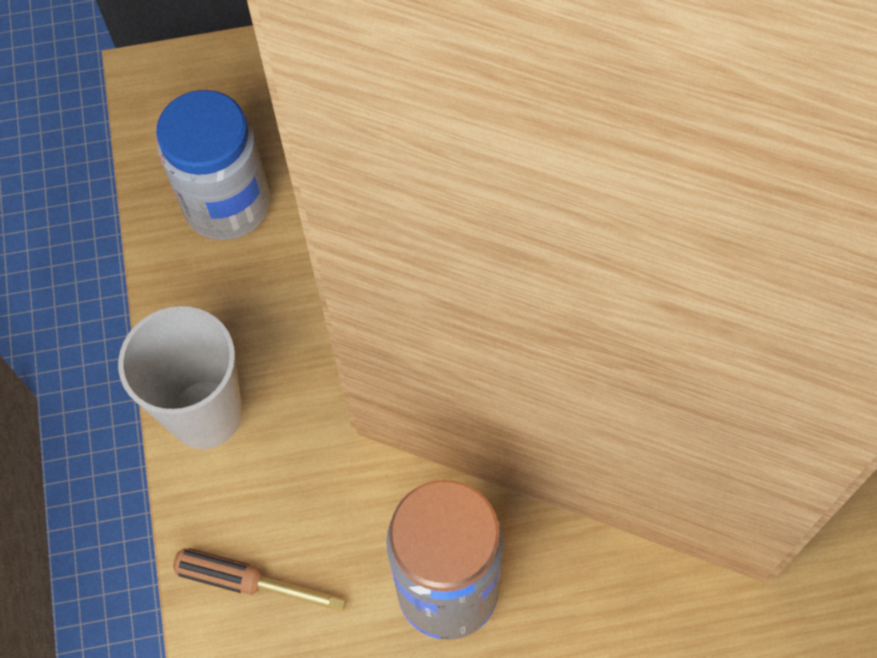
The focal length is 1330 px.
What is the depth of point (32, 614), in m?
1.48
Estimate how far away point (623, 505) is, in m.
0.84
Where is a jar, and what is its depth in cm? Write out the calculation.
Position in the image: (445, 559)
Opposite edges: (389, 559), (501, 559)
Span in the image = 501 - 389 = 112 px
Actual span ≈ 6.3 cm
Depth = focal length × actual span / span in the image = 1330 × 6.3 / 112 = 74.8 cm
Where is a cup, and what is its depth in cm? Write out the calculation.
Position in the image: (184, 374)
Opposite edges: (153, 415), (227, 331)
Span in the image = √((227 - 153)² + (415 - 331)²) = 112 px
Actual span ≈ 7.1 cm
Depth = focal length × actual span / span in the image = 1330 × 7.1 / 112 = 84.3 cm
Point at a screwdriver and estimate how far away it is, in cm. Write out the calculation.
Position in the image: (243, 578)
Opposite edges: (174, 559), (344, 605)
Span in the image = √((344 - 174)² + (605 - 559)²) = 176 px
Actual span ≈ 11.6 cm
Depth = focal length × actual span / span in the image = 1330 × 11.6 / 176 = 87.7 cm
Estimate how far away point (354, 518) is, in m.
0.90
